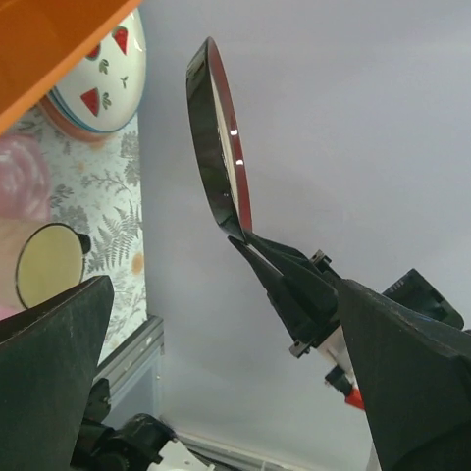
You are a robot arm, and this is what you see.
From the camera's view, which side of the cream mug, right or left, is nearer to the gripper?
right

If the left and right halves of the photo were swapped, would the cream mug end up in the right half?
yes

